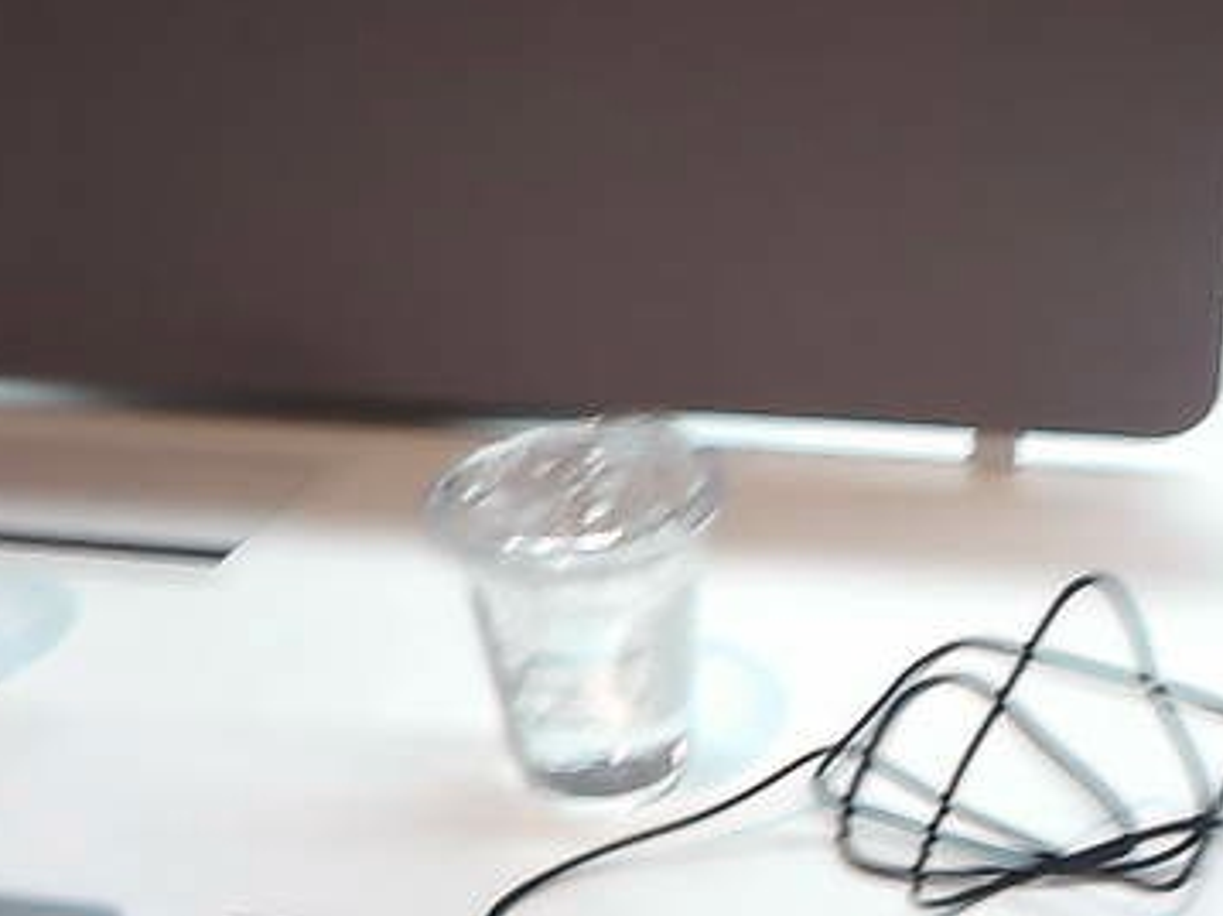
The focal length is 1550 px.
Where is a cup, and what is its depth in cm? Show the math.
Pixel: (582, 599)
Opposite edges: (572, 425), (572, 798)
Apparent span = 798 - 425 = 373 px
True span ≈ 12.2 cm
Depth = focal length * true span / apparent span = 1550 * 12.2 / 373 = 50.7 cm
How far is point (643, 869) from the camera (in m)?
0.484
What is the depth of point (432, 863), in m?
0.489
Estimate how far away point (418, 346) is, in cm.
75.1
